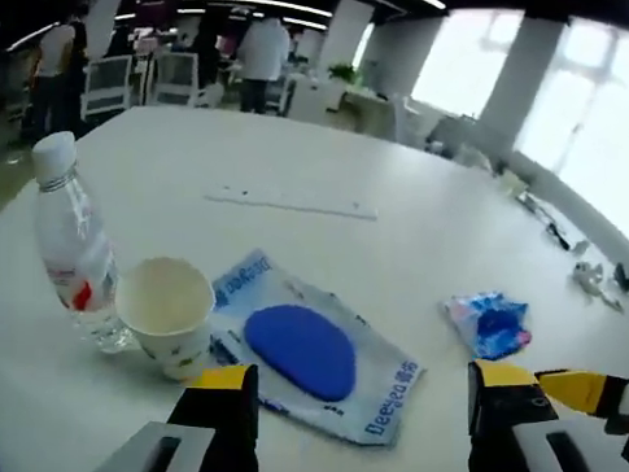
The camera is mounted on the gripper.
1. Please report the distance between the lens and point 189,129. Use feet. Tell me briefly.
Point 189,129 sits about 2.1 feet away.
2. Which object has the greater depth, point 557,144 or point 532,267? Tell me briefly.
That would be point 557,144.
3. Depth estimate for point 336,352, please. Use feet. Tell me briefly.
Around 0.8 feet.
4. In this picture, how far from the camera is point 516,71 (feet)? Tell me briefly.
Its depth is about 6.1 feet.
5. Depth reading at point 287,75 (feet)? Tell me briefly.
Its depth is about 8.0 feet.
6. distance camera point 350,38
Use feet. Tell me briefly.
I'd estimate 14.0 feet.
